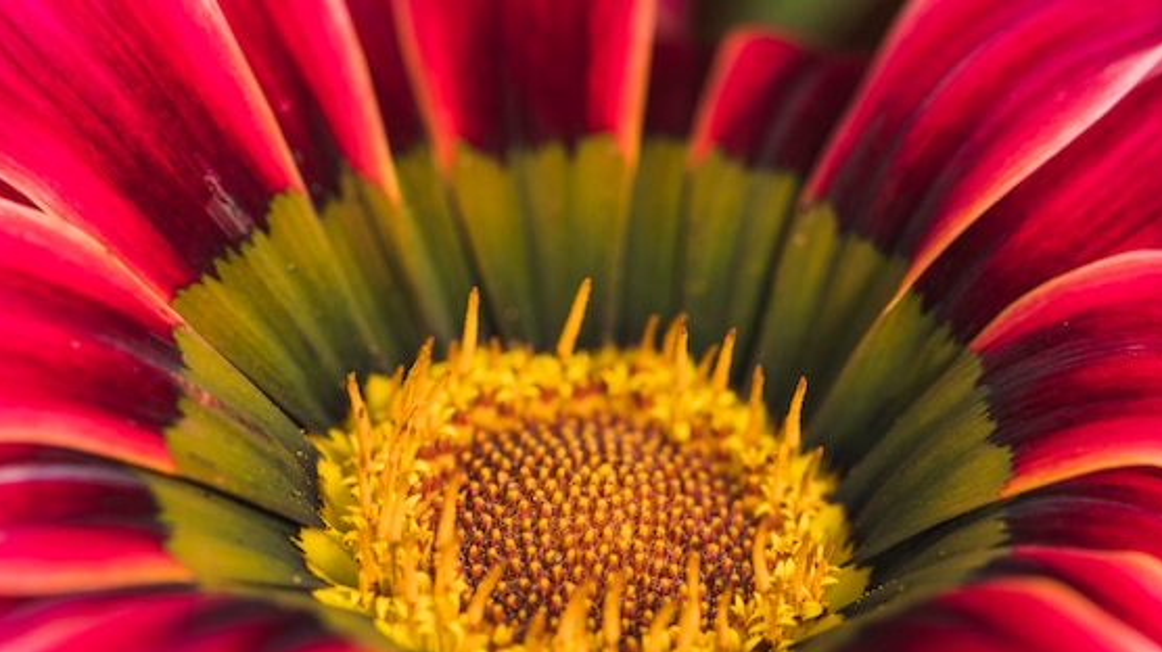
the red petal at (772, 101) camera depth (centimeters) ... 10.6
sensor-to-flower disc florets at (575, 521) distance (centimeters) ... 9.4
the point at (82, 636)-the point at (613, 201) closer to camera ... point at (82, 636)
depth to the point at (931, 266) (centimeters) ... 9.8
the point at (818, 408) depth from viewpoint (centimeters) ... 10.1
